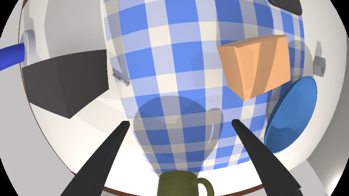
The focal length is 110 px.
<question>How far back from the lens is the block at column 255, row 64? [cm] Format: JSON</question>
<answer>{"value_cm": 6.0}</answer>
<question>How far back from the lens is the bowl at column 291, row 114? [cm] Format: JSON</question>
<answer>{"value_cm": 11.2}</answer>
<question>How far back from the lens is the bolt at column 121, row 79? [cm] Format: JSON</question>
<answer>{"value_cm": 10.2}</answer>
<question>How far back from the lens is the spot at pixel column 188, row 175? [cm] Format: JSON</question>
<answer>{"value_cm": 16.0}</answer>
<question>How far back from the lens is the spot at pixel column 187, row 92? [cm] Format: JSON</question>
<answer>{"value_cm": 10.9}</answer>
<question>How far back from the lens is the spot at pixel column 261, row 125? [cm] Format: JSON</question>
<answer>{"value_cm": 12.5}</answer>
